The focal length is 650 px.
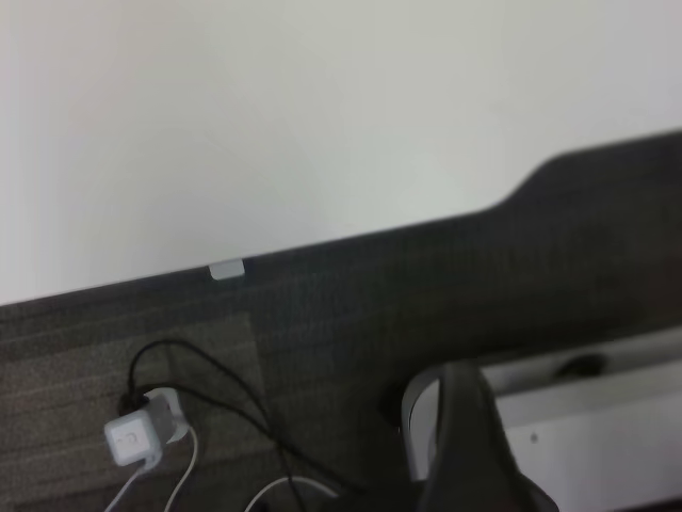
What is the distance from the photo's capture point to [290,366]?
4.142 ft

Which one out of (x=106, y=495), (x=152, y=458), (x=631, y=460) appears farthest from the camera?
(x=106, y=495)

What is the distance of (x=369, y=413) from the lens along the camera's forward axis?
4.170ft

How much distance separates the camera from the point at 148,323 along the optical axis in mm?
1247

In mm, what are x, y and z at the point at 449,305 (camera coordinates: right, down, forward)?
(198, 82, 1281)

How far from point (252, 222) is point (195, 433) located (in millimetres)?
936

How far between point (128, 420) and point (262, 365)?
276 mm

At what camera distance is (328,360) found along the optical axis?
49.86 inches

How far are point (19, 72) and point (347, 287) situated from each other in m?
0.90

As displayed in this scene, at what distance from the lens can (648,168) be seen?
1.31 metres

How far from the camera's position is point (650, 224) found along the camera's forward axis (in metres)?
1.31

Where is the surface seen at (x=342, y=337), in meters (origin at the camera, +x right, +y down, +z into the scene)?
(-0.011, 0.144, 1.268)

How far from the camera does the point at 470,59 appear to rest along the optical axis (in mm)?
426

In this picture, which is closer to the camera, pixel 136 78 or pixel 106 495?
pixel 136 78

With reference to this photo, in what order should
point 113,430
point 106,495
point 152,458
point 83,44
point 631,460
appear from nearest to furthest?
point 83,44 < point 631,460 < point 113,430 < point 152,458 < point 106,495

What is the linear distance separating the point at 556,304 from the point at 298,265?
1.685 ft

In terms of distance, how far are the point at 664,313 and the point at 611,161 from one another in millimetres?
319

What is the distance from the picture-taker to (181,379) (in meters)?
1.25

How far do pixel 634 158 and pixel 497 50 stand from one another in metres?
1.00

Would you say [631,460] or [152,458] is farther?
[152,458]

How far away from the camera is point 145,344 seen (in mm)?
1246

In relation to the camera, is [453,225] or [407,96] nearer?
[407,96]

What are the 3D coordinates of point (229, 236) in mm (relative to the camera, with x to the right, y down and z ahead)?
(-76, -18, 418)
